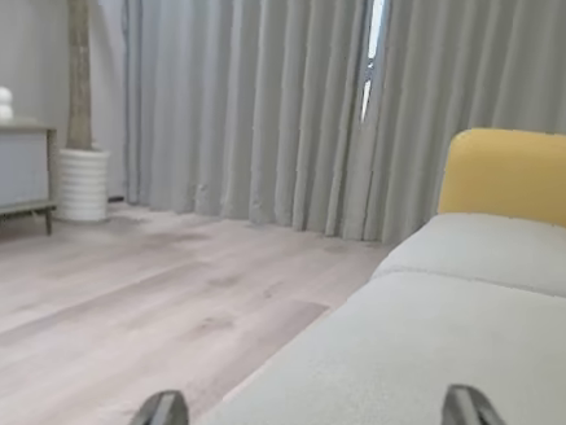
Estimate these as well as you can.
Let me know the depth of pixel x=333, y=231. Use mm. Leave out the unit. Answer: 3635
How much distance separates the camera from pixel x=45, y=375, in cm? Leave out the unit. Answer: 152.5
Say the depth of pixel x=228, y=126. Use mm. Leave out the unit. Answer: 3802
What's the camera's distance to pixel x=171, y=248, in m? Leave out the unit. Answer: 2.983
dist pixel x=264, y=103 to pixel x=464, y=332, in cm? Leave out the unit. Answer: 287.7
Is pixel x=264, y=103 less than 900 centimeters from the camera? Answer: Yes
